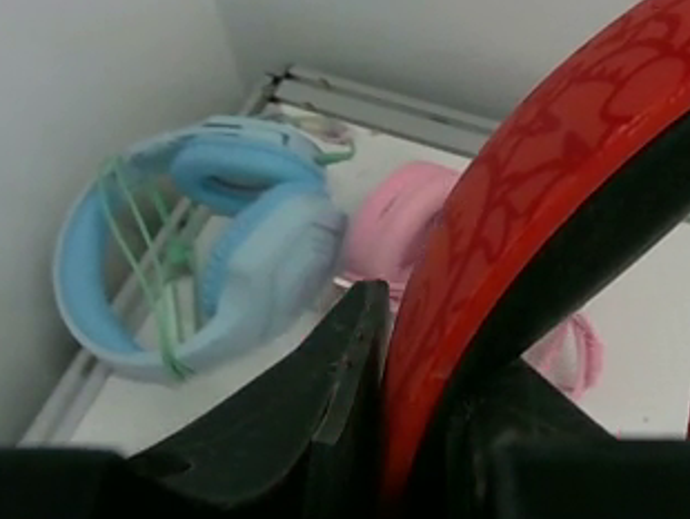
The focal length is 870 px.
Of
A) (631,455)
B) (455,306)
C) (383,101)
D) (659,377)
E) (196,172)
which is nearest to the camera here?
(631,455)

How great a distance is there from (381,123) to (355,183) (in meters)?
0.14

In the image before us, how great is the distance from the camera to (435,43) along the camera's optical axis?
0.73m

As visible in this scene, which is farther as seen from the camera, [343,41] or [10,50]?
[343,41]

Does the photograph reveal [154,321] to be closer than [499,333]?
No

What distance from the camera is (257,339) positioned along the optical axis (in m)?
0.62

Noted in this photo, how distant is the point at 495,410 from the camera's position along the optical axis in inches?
3.51

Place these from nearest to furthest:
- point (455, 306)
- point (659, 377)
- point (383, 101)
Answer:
point (455, 306), point (659, 377), point (383, 101)

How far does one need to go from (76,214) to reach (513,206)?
24.62 inches

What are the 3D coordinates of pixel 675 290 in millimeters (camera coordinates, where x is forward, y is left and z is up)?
(625, -246, -24)

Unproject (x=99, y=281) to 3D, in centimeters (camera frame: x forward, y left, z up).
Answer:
(65.9, 17.6, -1.5)

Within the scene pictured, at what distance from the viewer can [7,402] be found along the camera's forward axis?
2.444 ft

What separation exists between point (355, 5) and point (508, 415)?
2.270 ft

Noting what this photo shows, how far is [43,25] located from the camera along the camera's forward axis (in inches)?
25.17

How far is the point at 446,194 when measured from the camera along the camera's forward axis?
587 millimetres

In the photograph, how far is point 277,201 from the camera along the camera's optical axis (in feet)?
1.95

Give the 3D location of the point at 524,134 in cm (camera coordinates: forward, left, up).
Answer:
(9.2, -1.9, 1.3)

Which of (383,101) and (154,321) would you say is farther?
(383,101)

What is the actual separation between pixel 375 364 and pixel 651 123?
4.9 cm

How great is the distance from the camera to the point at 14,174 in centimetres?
66.6

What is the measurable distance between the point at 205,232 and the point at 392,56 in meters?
0.23

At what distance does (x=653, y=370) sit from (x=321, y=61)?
423 millimetres

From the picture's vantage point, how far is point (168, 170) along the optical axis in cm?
66.7
